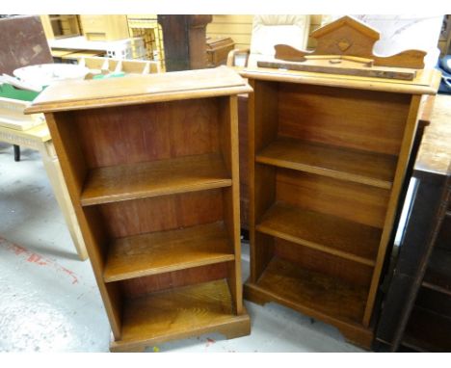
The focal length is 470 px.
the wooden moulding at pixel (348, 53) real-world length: 0.5 m
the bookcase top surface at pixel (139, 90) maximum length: 0.6 m
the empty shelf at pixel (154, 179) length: 0.5 m
